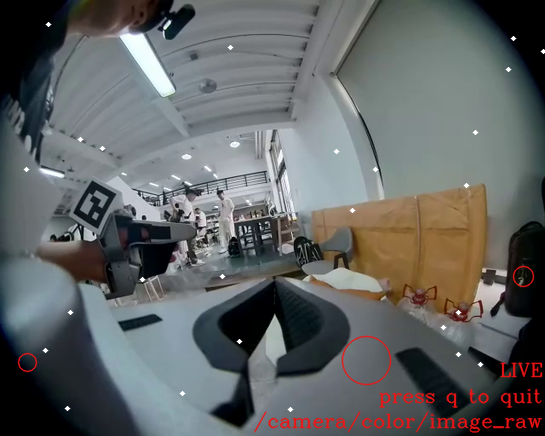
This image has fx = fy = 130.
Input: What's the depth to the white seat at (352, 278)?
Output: About 0.72 metres from the camera.
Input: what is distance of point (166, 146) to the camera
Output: The camera is 1.76 metres from point (166, 146).
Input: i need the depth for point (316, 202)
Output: Depth: 2.01 metres.
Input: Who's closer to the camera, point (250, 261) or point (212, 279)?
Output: Point (212, 279), it seems.
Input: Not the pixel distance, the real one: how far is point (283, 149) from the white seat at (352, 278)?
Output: I'd say 3.27 metres.
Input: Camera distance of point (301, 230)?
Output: I'd say 2.25 metres.
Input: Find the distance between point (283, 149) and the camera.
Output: Approximately 3.18 metres.
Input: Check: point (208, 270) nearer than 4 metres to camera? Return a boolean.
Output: true
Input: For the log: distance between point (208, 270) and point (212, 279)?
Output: Approximately 0.28 metres.
